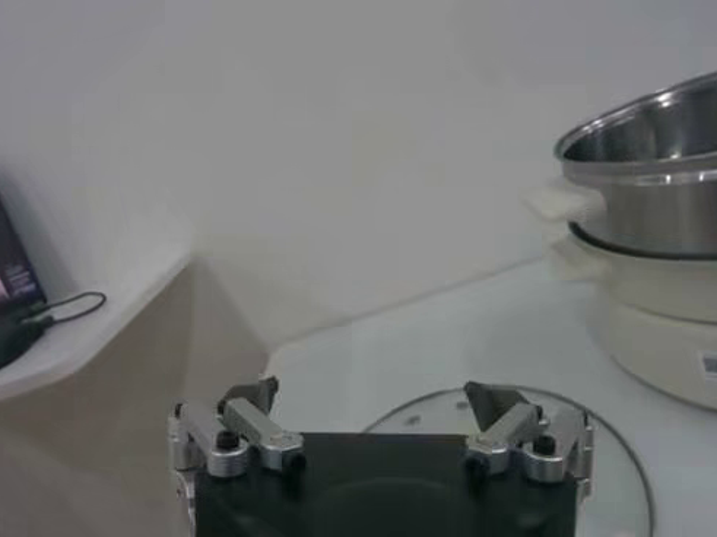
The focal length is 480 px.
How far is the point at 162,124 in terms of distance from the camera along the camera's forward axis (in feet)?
2.31

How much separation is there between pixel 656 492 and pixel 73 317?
0.64 meters

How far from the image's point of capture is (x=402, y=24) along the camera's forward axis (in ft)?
2.12

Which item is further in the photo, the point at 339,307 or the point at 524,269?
the point at 339,307

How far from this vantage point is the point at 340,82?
0.68 meters

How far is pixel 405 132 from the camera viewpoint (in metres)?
0.69

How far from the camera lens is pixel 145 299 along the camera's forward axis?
60.8cm

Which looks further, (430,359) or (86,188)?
(86,188)

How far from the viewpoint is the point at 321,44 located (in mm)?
660

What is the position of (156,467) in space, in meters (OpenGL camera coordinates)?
(-0.388, -0.383, -0.913)

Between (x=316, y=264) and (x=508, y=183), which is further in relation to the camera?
(x=316, y=264)

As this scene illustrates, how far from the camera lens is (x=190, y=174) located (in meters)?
0.73

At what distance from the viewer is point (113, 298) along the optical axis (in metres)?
0.64

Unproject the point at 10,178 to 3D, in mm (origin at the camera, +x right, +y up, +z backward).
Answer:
(-543, 140, -739)

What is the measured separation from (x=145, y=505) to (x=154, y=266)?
532 millimetres

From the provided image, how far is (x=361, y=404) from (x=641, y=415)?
295 millimetres

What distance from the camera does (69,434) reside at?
896 millimetres

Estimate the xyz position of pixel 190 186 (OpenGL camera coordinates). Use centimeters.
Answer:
(-25.7, 12.6, -73.4)

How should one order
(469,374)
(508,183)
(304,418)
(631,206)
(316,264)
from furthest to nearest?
(316,264) → (508,183) → (304,418) → (469,374) → (631,206)

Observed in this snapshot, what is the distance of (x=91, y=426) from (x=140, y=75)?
0.64 meters

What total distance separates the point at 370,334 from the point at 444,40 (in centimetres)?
42.7

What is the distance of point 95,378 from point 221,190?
431 millimetres

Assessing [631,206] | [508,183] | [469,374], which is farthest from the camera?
[508,183]
